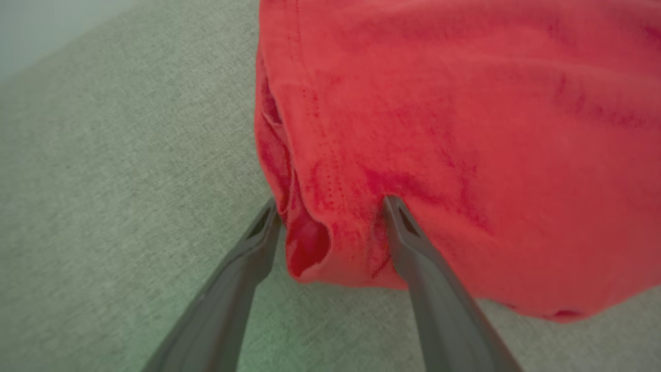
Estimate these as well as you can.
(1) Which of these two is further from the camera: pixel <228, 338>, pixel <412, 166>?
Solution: Pixel <412, 166>, it's more distant.
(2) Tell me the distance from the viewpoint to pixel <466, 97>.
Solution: Roughly 13.1 centimeters from the viewpoint.
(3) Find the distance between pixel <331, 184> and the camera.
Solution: I'd estimate 10.7 centimeters.
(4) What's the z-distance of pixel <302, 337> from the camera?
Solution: The camera is 9.6 centimeters from pixel <302, 337>.
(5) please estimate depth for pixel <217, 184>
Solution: About 11.0 centimeters from the camera.
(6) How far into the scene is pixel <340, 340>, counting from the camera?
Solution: Maybe 9.8 centimeters.
